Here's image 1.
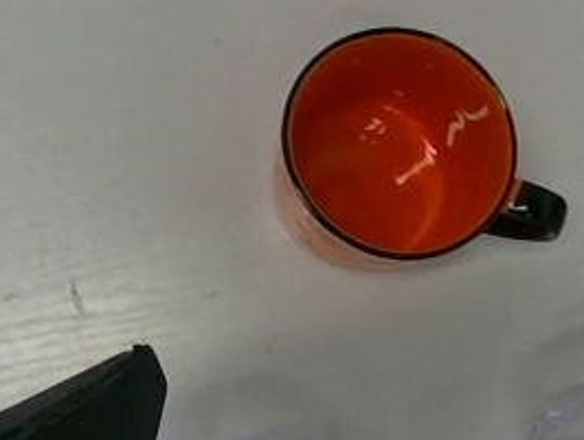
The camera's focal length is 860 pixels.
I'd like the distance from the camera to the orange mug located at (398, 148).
40.1 cm

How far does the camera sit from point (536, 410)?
39.6 cm

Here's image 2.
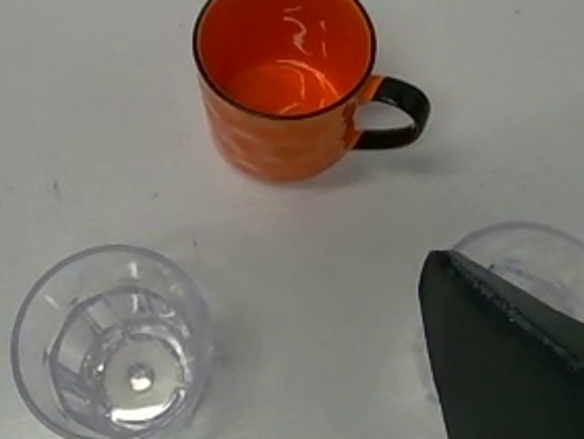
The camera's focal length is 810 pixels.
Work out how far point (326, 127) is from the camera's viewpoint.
39.5 cm

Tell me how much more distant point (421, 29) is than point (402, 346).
7.0 cm

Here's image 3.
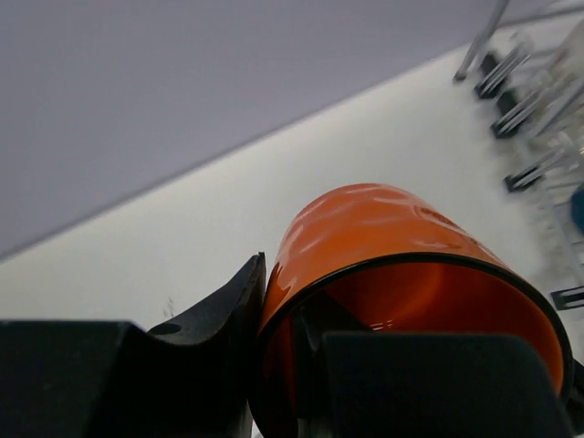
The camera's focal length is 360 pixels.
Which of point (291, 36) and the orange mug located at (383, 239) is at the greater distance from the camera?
point (291, 36)

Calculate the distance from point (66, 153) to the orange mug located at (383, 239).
40.8 cm

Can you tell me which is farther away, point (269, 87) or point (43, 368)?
point (269, 87)

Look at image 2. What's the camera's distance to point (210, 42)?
41.0 cm

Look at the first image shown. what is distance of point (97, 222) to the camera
38.8 cm

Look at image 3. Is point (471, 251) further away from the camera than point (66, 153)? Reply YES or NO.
NO

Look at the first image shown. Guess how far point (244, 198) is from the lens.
39.6 cm

